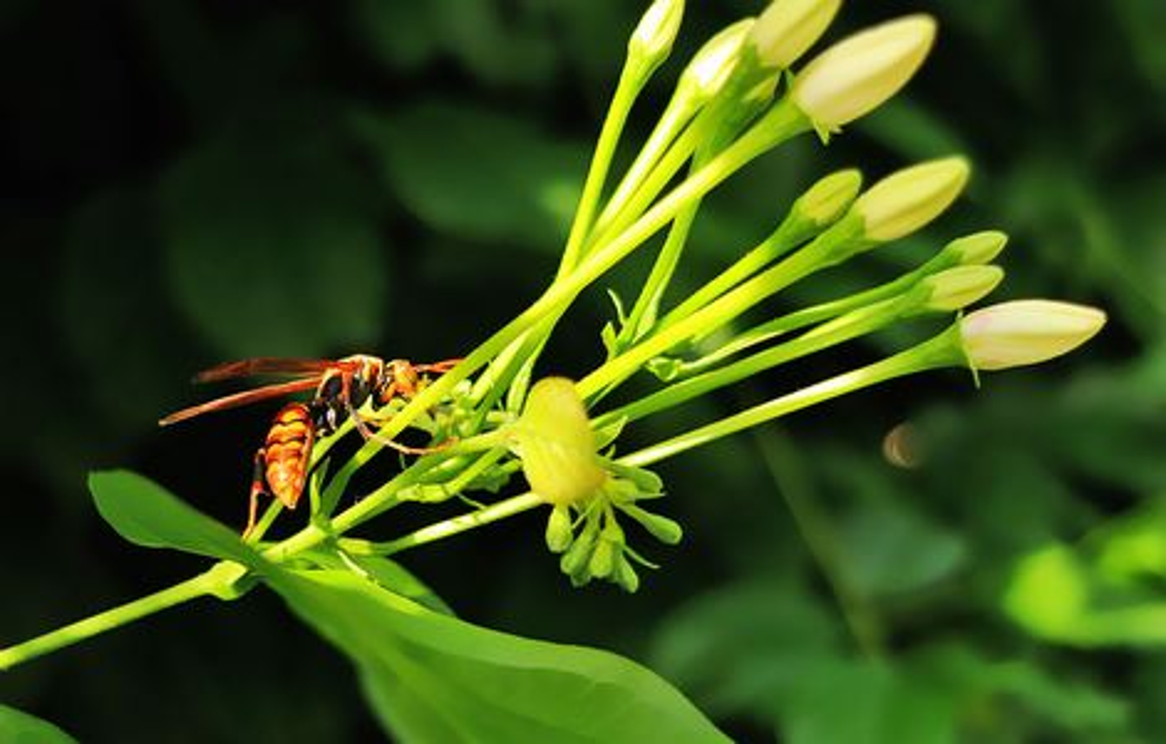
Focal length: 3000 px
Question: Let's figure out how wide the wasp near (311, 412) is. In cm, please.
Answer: I'd say 1.3 cm.

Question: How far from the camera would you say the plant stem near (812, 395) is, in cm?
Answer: The plant stem near (812, 395) sits about 26.7 cm away.

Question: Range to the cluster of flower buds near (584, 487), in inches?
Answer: That's 9.6 in.

